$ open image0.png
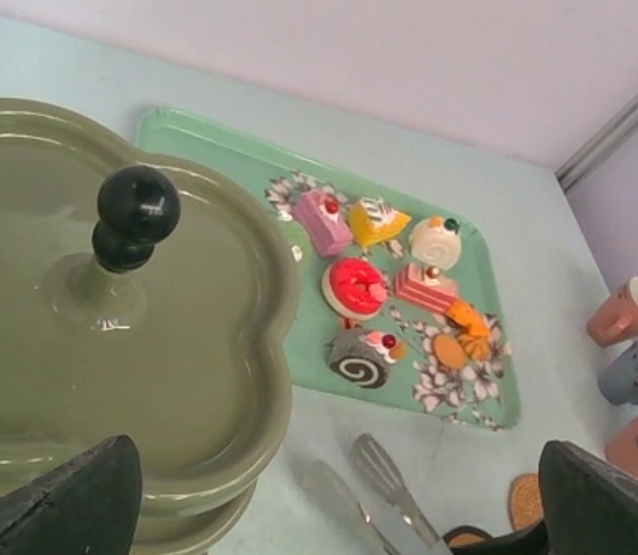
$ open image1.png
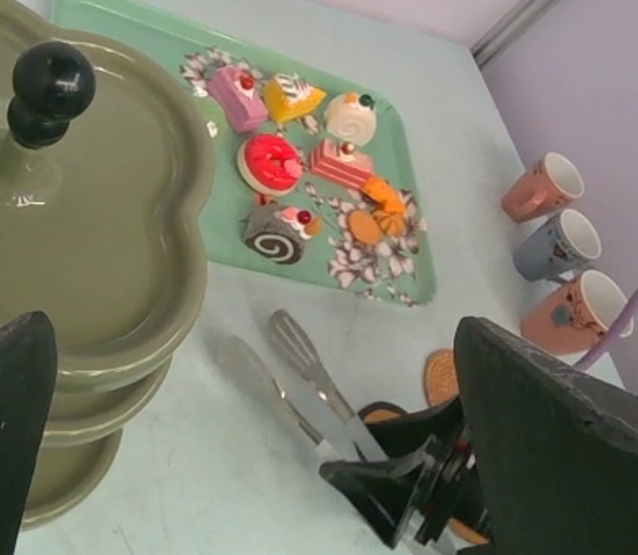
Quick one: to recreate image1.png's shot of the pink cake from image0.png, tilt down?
yes
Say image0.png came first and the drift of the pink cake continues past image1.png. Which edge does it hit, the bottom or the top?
the top
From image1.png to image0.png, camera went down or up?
up
